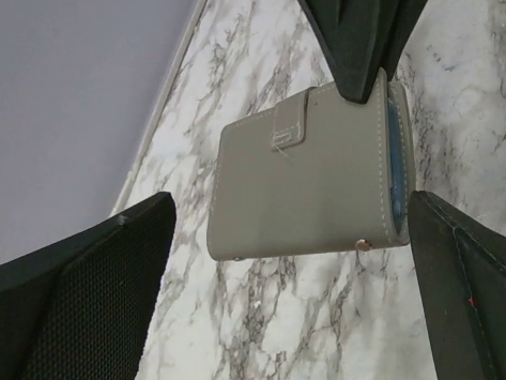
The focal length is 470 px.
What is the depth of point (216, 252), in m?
0.225
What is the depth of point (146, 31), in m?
0.730
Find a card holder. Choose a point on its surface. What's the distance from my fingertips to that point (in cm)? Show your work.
Where the fingertips would meet: pixel (290, 202), depth ≈ 14.9 cm
Card holder: pixel (317, 171), depth ≈ 20.2 cm
Forward = object depth - fingertip depth = 20.2 - 14.9 = 5.3 cm
Right of the fingertips ≈ 0.9 cm
Down from the fingertips ≈ -0.7 cm
Total distance = √(forward² + right² + down²) = √(5.3² + 0.9² + (-0.7)²) = 5.4 cm
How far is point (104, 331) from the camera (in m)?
0.098
